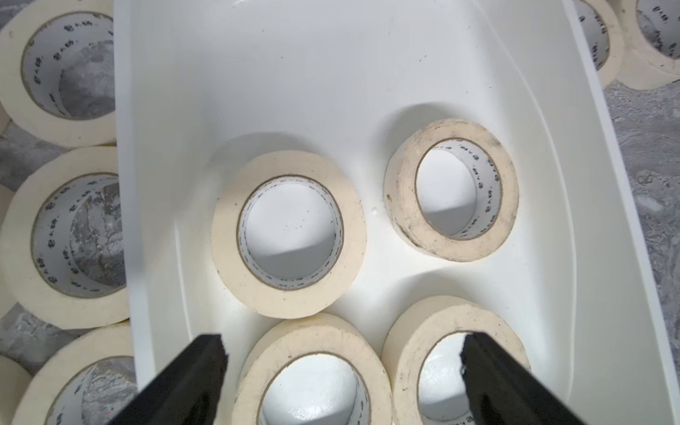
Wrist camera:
How far does the cream paper tape rolls at <290, 303> lie from the point of view of this shot?
[A] 40.2cm
[B] 23.8cm
B

Compute the depth of the shallow white plastic tub at <339, 58> in camera coordinates.
[A] 28.7cm
[B] 16.3cm
A

What's the depth of the point at <377, 327> in this frame?
[A] 28.3cm
[B] 10.7cm
[C] 6.6cm
[D] 17.4cm
A

